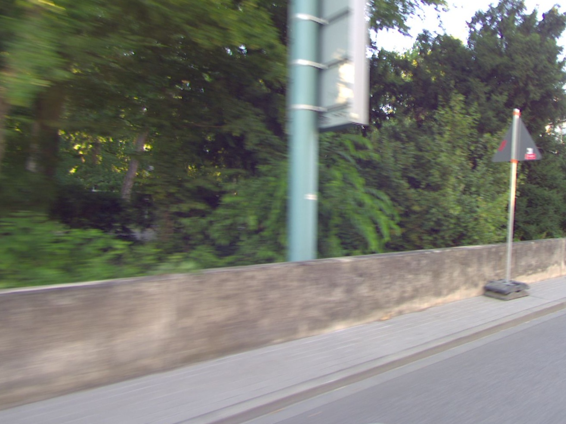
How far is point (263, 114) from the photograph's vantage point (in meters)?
7.95

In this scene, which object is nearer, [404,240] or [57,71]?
[57,71]

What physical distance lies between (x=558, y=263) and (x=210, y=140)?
30.8ft

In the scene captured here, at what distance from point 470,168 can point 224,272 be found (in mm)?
6117

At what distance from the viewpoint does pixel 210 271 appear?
6.08 m

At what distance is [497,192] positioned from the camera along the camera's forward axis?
29.9ft

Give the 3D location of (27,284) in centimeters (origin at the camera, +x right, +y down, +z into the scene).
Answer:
(-268, 74, 483)

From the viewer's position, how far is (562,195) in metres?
11.2

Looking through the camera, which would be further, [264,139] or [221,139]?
[221,139]

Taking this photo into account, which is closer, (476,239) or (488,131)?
(476,239)

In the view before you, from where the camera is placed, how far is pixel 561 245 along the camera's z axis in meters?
8.53

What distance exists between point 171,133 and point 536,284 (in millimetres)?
7389

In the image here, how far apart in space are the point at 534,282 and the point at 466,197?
2.02 metres

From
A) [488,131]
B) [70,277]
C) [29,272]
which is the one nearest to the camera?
[70,277]

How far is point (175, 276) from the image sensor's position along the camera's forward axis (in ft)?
20.9

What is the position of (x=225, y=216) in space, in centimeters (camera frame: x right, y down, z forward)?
(-91, 6, 702)

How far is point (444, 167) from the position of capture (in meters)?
8.03

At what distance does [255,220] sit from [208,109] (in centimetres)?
292

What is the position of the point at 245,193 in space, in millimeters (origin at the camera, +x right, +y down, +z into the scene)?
(-578, -286, 6859)

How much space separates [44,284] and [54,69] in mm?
2203

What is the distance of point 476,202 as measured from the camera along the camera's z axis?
26.9 ft

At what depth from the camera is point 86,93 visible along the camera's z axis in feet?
26.7

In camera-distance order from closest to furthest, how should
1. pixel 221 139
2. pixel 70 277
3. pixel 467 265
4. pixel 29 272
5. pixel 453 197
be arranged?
pixel 70 277 < pixel 29 272 < pixel 467 265 < pixel 453 197 < pixel 221 139
